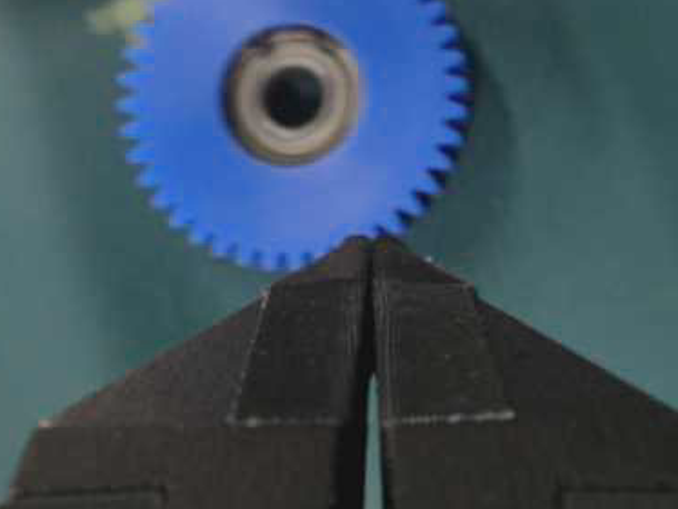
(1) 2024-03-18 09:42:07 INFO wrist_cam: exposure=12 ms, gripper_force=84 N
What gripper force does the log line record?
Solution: 84 N
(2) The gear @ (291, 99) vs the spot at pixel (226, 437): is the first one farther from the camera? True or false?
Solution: true
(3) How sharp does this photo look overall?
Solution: It looks soft and somewhat blurry.
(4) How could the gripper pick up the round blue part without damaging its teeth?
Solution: Grip it gently, without excessive force.
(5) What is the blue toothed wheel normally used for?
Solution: Transmitting rotation between machine parts.
